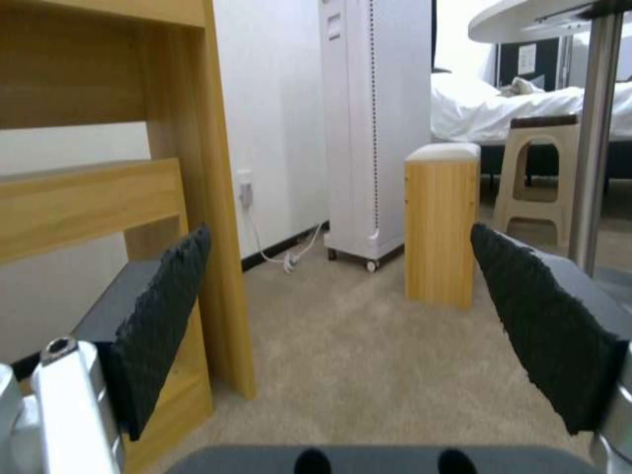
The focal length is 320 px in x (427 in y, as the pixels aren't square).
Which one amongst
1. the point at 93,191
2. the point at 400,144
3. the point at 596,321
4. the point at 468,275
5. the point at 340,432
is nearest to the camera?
the point at 596,321

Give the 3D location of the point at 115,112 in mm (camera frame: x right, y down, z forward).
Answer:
(-562, -260, 889)

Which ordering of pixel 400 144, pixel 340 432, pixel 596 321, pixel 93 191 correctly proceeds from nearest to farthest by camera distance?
pixel 596 321 < pixel 93 191 < pixel 340 432 < pixel 400 144

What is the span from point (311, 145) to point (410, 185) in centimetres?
97.0

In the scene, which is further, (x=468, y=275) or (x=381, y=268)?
(x=381, y=268)

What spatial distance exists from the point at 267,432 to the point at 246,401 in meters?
0.118

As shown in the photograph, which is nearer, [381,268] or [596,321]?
[596,321]

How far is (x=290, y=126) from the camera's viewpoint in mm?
1878

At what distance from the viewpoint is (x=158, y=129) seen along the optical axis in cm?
91.4

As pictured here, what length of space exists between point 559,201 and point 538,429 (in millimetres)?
1219

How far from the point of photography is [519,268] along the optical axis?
97mm

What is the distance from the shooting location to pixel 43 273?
1.081m

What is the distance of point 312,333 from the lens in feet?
3.671

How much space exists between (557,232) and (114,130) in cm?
204.0

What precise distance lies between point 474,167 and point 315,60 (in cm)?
125.7

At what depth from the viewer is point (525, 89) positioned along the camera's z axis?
7.217 feet

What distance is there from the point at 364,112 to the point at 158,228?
924 mm

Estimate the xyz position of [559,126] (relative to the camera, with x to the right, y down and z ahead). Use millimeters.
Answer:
(1226, -418, 1604)

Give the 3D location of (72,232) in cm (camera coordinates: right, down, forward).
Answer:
(-43.0, -0.5, 55.9)

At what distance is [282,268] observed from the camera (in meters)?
1.649

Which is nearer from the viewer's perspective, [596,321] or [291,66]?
[596,321]

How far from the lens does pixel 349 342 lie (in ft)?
3.465

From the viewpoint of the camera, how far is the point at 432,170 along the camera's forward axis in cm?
112.4
